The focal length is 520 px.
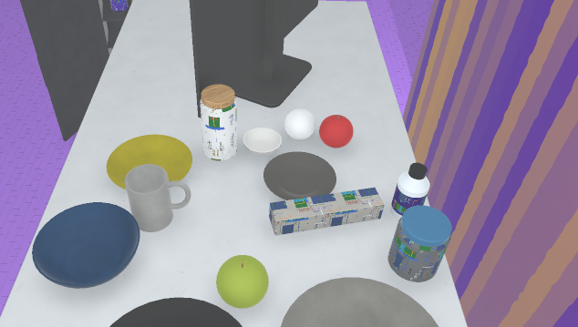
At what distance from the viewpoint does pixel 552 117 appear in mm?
993

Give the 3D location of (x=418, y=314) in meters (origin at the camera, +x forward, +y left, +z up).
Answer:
(0.813, -0.200, -0.234)

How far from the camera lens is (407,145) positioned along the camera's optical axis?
3.735ft

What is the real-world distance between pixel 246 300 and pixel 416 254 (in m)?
0.276

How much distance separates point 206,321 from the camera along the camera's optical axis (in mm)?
776

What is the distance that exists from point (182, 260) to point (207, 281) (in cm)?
6.1

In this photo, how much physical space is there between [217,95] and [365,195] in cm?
33.6

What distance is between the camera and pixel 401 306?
2.707 ft

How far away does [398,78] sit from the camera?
9.274 feet

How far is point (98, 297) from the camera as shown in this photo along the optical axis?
0.815 metres

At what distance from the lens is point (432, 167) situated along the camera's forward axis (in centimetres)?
163.8

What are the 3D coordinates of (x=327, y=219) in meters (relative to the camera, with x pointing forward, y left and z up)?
(0.938, -0.069, -0.102)

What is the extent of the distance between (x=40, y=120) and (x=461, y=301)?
2008 mm

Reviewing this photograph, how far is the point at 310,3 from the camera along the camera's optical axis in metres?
1.390

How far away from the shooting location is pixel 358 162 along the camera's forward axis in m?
1.088

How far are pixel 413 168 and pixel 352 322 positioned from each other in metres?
0.289

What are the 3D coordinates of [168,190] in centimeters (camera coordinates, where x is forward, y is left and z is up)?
(89.0, 21.1, -4.8)
